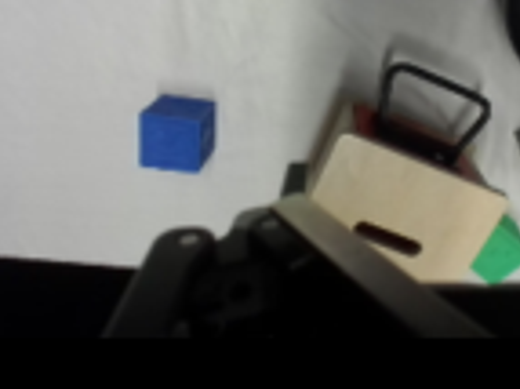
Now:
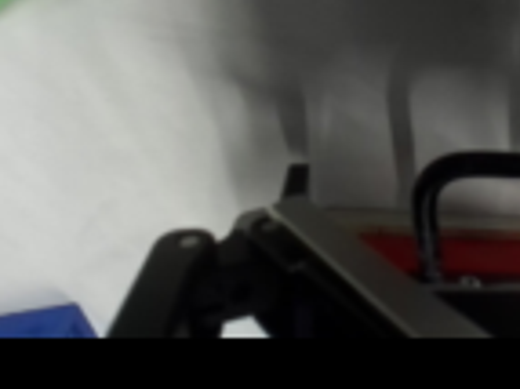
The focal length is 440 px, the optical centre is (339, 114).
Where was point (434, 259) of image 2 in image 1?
[383, 106]
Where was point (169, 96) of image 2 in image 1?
[301, 17]
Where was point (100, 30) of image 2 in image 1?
out of view
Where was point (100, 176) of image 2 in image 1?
[258, 42]
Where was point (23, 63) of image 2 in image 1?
out of view
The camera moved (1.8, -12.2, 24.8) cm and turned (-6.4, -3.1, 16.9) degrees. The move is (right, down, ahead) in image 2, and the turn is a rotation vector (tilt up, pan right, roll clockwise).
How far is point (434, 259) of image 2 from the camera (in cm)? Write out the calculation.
Match in image 1: (383, 106)
Lens distortion: small
With the camera's turn undone = (383, 106) rotated by (6.4, 3.1, -16.9) degrees = (396, 41)
Disparity in y = 41 - 259 = -218 px
Pixels from centre = 41 - 114 = -73 px
Depth = (focal length * move down - pixels from centre * move ahead) / disparity = (440 * (-12.2) - (-73) * 24.8) / (-218) = (-5368 - (-1810.4)) / (-218) = -3557.6 / (-218) = 16.3 cm
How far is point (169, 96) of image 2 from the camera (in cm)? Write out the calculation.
Match in image 1: (301, 17)
Lens distortion: small
With the camera's turn undone = (301, 17) rotated by (6.4, 3.1, -16.9) degrees = (289, -22)
Disparity in x = 289 - 169 = 120 px
Pixels from centre = 289 - 339 = -50 px
Depth = (focal length * move right - pixels from centre * move ahead) / disparity = (440 * 1.8 - (-50) * 24.8) / 120 = (792 - (-1240)) / 120 = 2032 / 120 = 16.9 cm
